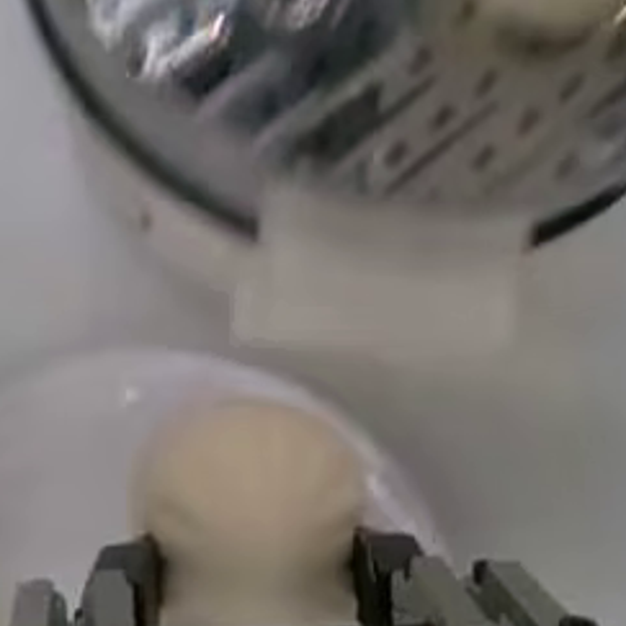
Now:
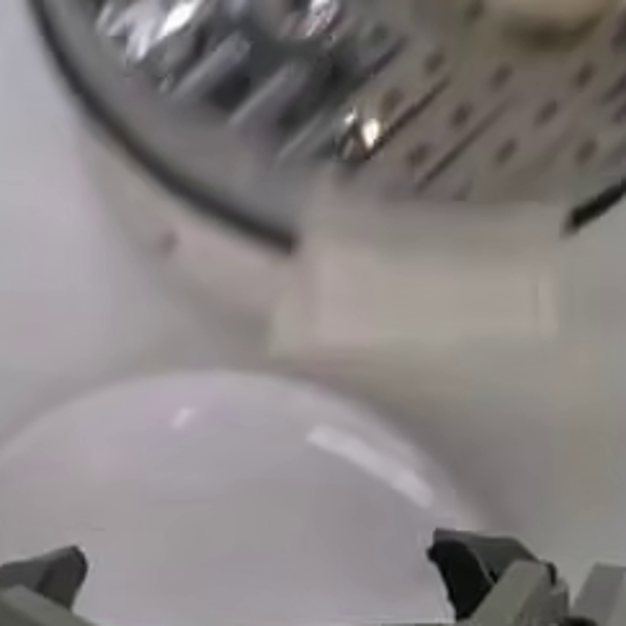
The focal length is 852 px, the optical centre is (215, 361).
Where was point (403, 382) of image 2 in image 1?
[373, 380]
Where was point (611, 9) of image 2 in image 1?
[606, 21]
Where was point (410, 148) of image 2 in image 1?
[387, 146]
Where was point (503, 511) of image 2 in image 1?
[452, 509]
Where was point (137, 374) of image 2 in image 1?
[108, 350]
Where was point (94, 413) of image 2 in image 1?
[60, 385]
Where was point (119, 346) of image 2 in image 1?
[93, 320]
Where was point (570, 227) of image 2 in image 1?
[535, 241]
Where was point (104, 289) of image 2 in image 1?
[82, 262]
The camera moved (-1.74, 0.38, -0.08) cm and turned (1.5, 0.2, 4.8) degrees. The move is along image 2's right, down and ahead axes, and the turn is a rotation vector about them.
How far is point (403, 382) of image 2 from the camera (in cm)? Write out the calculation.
In image 1: (373, 380)
Lens distortion: small
Corrected for the turn = (373, 380) rotated by (-1.5, -0.2, -4.8) degrees = (372, 389)
Shift in x = 372 - 403 = -31 px
Pixels from centre = 372 - 215 = 157 px
Depth = (focal length * move right - pixels from centre * move ahead) / shift = (852 * (-1.74) - 157 * (-0.08)) / (-31) = (-1482.48 - (-12.56)) / (-31) = -1469.92 / (-31) = 47.4 cm
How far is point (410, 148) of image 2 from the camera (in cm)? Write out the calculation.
In image 1: (387, 146)
Lens distortion: small
Corrected for the turn = (387, 146) rotated by (-1.5, -0.2, -4.8) degrees = (365, 156)
Shift in x = 365 - 410 = -45 px
Pixels from centre = 365 - 215 = 150 px
Depth = (focal length * move right - pixels from centre * move ahead) / shift = (852 * (-1.74) - 150 * (-0.08)) / (-45) = (-1482.48 - (-12)) / (-45) = -1470.48 / (-45) = 32.7 cm
